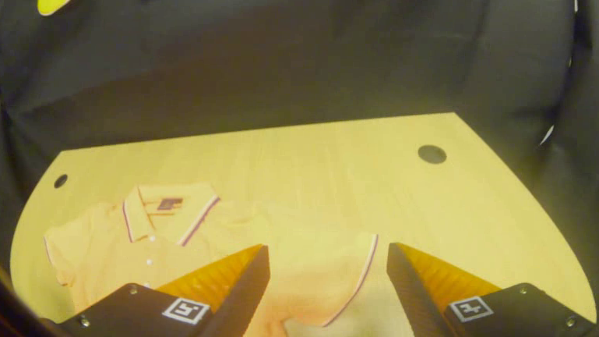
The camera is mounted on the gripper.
For this image, determine the depth of the spot at (x=363, y=224). roughly 32.1cm
depth of the spot at (x=377, y=201) roughly 34.8cm
what's the real distance the spot at (x=377, y=201) to the spot at (x=222, y=54) roughly 38.3cm
